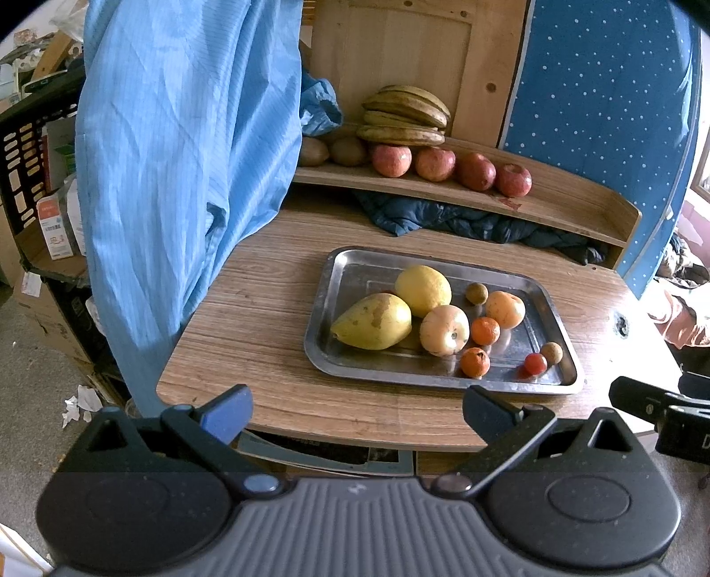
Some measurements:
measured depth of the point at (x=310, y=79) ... 457 mm
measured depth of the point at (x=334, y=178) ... 473 mm
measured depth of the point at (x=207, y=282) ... 339 mm
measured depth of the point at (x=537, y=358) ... 306 mm
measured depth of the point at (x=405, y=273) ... 345 mm
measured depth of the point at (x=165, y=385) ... 256 mm
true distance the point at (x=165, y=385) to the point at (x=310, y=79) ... 509 mm
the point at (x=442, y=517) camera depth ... 49 mm
